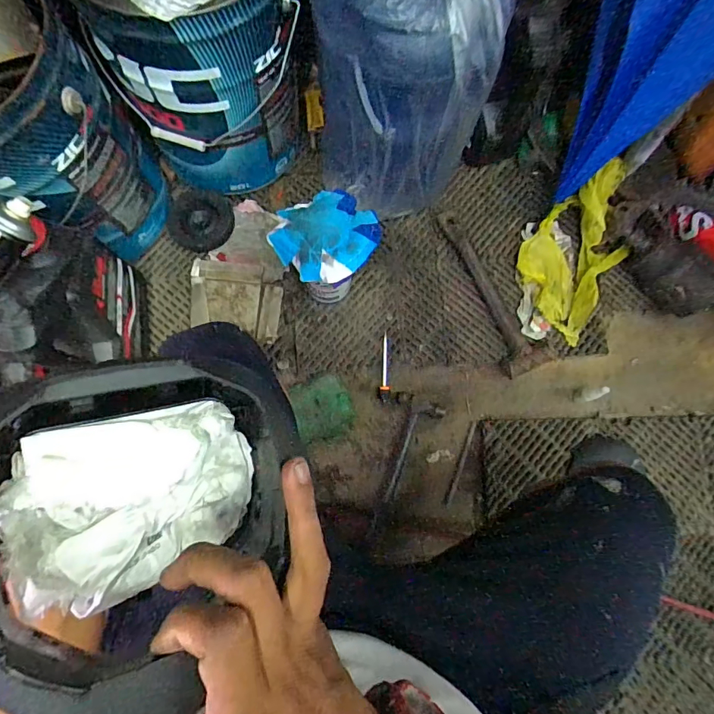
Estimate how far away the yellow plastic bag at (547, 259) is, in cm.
83.2
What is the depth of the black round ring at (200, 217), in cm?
85.7
